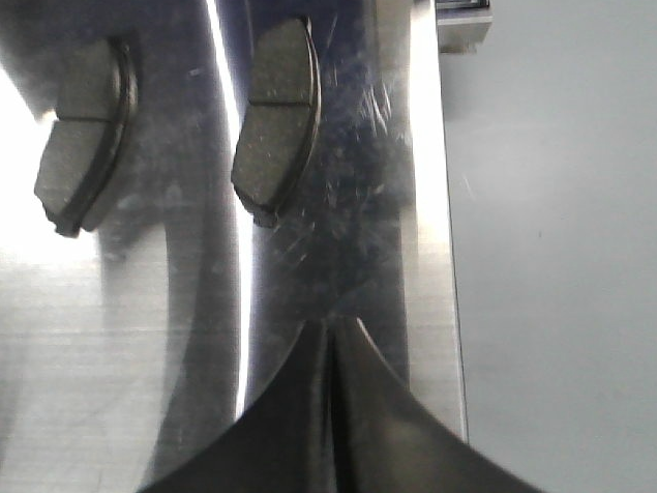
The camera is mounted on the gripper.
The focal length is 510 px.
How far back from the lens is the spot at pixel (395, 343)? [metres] approximately 0.227 metres
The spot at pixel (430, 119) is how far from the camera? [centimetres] approximately 24.5 centimetres
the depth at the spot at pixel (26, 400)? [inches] approximately 10.1 inches
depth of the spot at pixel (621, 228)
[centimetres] approximately 93.9 centimetres
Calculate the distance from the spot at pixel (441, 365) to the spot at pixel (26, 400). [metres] approximately 0.201 metres
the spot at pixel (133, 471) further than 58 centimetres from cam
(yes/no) no
